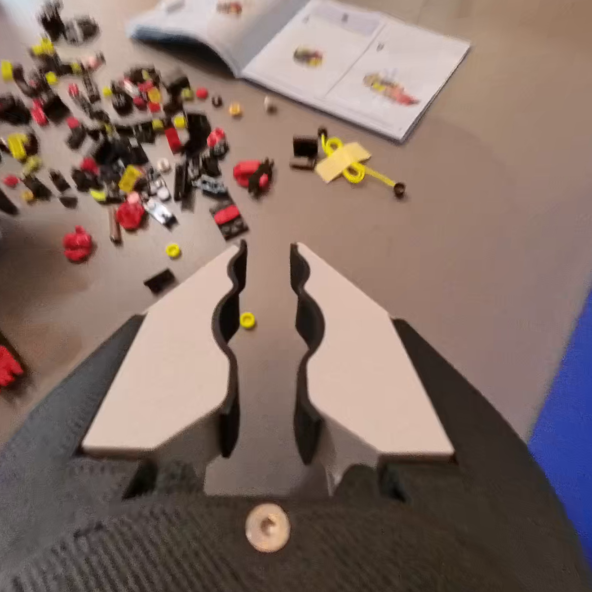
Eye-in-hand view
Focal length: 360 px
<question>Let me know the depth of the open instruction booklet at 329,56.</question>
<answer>Approximately 0.262 m.</answer>
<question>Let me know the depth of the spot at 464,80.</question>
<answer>Approximately 0.248 m.</answer>
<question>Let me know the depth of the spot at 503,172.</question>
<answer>Approximately 0.219 m.</answer>
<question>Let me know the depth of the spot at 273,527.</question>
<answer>Approximately 0.054 m.</answer>
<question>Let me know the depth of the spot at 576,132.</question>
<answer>Approximately 0.226 m.</answer>
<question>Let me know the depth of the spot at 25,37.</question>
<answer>Approximately 0.303 m.</answer>
